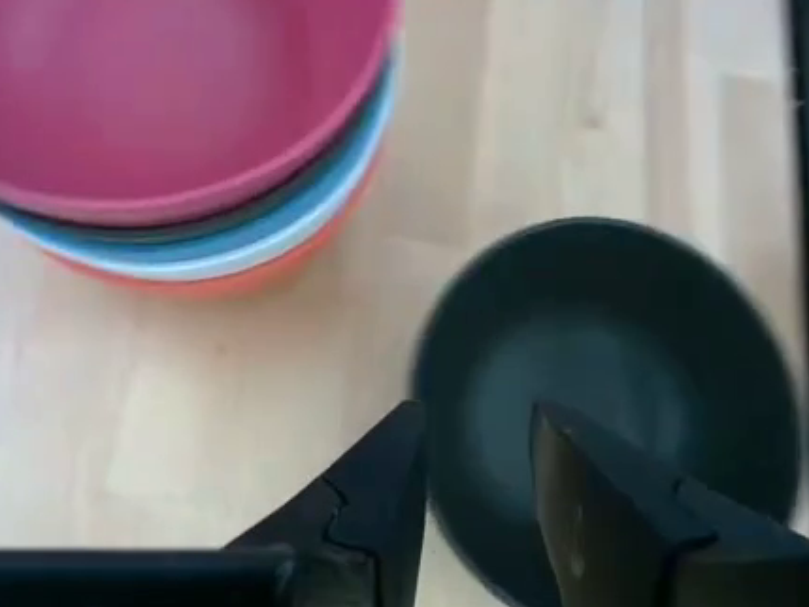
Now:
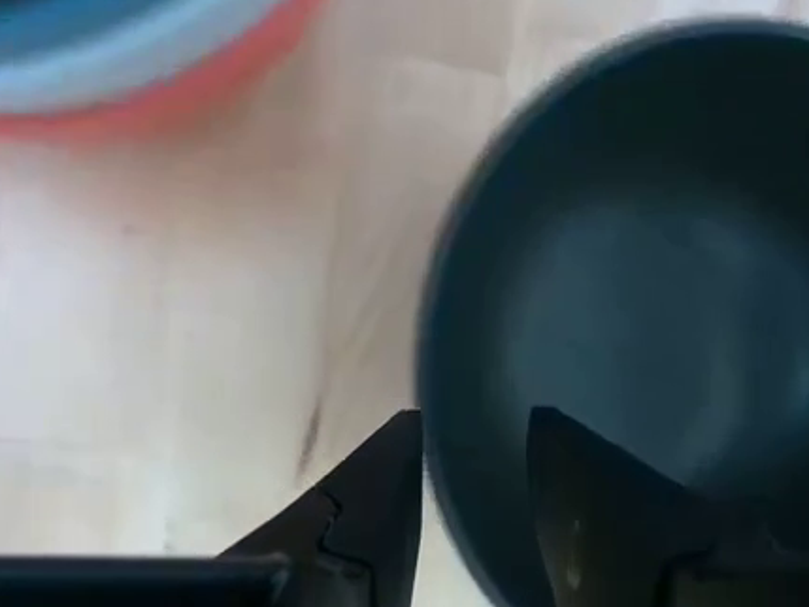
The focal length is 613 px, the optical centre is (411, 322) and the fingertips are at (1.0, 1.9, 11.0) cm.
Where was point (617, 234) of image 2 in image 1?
[536, 350]
